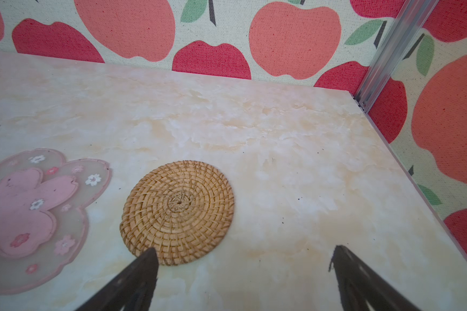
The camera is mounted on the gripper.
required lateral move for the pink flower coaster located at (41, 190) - left
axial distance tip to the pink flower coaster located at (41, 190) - 3.5 inches
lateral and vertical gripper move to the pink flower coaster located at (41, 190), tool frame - 8.0 inches left, 1.0 inches down
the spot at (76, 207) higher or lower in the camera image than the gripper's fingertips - higher
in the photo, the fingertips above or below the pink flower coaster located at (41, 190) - below
